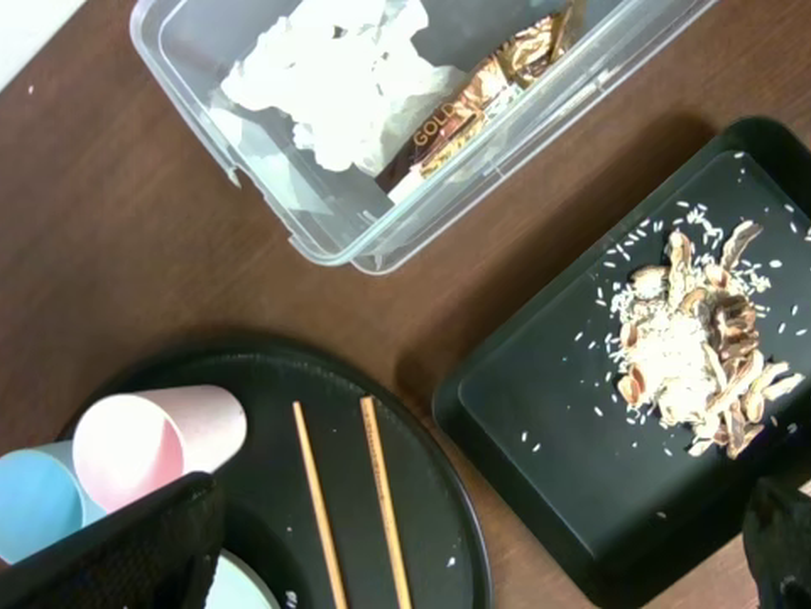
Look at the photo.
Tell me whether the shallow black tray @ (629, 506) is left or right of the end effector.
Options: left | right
right
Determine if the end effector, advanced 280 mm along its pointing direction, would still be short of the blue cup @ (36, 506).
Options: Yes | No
No
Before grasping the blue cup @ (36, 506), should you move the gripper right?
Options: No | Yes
No
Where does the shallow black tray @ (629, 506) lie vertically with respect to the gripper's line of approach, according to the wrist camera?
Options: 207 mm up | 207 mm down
207 mm down
